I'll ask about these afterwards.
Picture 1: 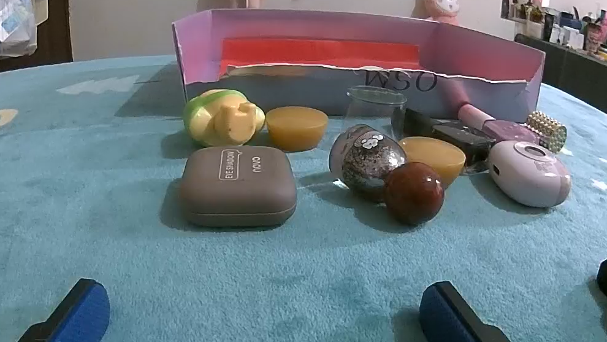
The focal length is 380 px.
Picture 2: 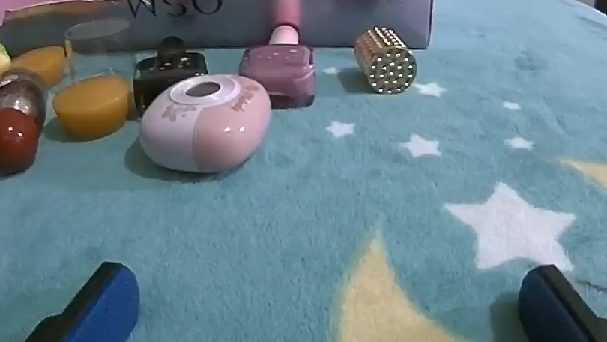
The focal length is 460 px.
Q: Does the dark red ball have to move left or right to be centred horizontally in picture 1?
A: Left
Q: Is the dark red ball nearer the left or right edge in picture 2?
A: Left
